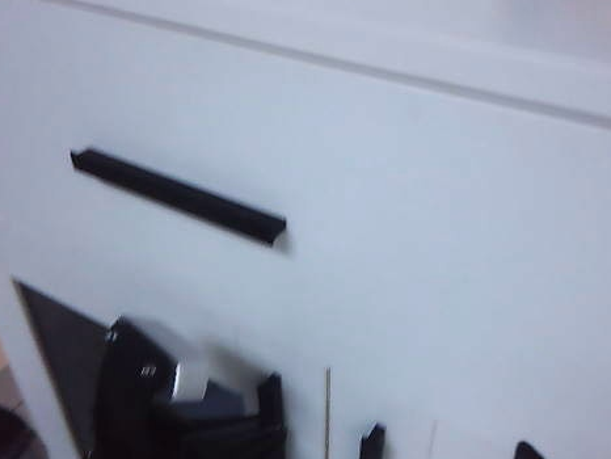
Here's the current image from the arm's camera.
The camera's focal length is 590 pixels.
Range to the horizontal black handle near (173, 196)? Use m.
~0.34 m

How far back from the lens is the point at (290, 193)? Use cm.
~30 cm

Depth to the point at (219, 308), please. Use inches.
~15 in

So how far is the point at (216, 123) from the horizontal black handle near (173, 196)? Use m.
~0.06 m

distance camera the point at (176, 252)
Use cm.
~39 cm

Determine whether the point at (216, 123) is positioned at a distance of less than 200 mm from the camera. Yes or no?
no

